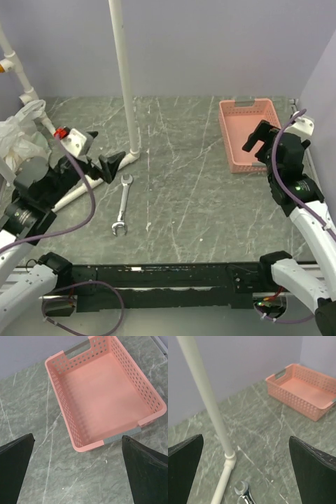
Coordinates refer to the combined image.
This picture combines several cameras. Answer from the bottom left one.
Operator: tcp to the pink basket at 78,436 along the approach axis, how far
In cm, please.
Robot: 13
